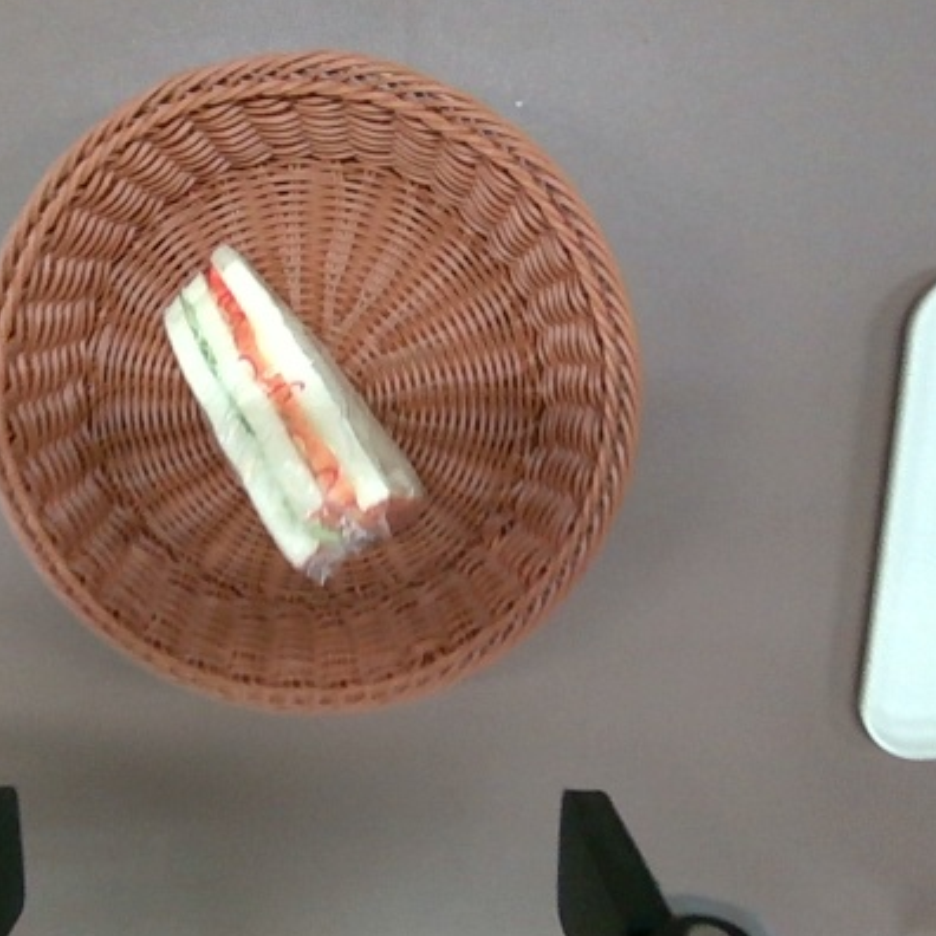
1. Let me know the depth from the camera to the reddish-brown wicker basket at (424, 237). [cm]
42.2 centimeters
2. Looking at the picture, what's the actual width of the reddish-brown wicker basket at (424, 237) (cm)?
28.8 centimeters
